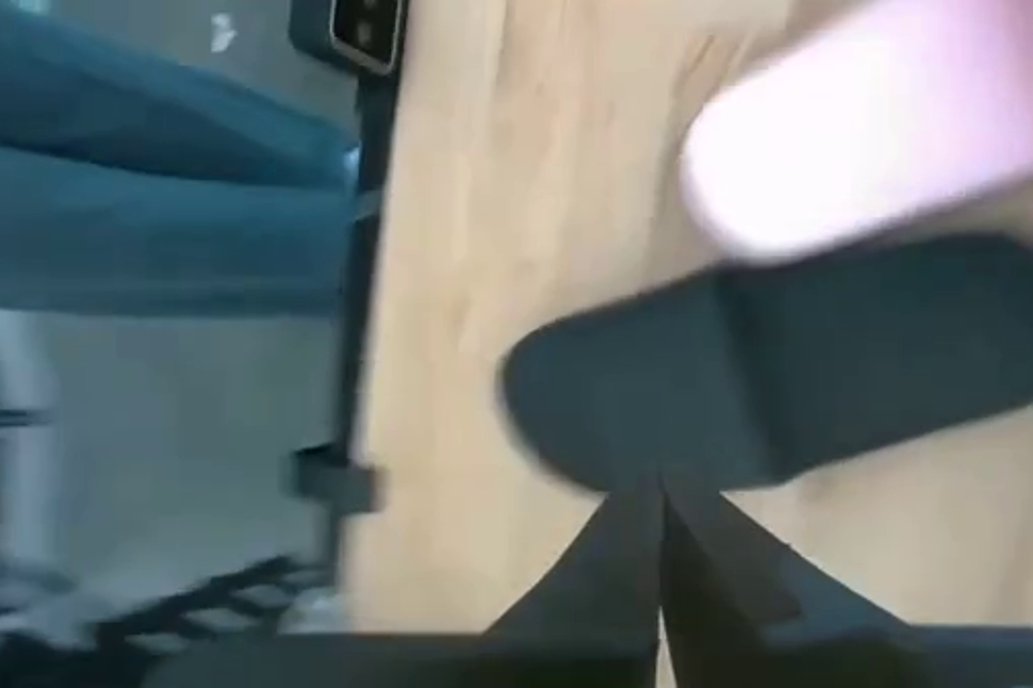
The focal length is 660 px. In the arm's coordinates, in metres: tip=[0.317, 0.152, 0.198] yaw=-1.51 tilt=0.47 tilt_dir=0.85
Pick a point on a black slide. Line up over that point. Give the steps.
Black slide: pixel (800, 390)
Spot straight below the gripper: (772, 399)
Error right in the picture ≈ 0.012 m
Error up in the picture ≈ 0.004 m
Picture right, in the arm's axes = (cos(yaw), sin(yaw)) = (cos(-1.51), sin(-1.51)) = (0.061, -0.998)
Picture up, in the arm's axes = (-sin(yaw), cos(yaw)) = (0.998, 0.061)
Move = error right × picture right + error up × picture up = 0.012 × (0.061, -0.998) + 0.004 × (0.998, 0.061) = (0.005, -0.012) m
New position = tip + move = (0.317, 0.152) + (0.005, -0.012) = (0.322, 0.140) m
Distance to move = √(0.005² + (-0.012)²) = 0.013 m
Lined up before the move (within 0.02 m)? 0.013 < 0.02, so yes
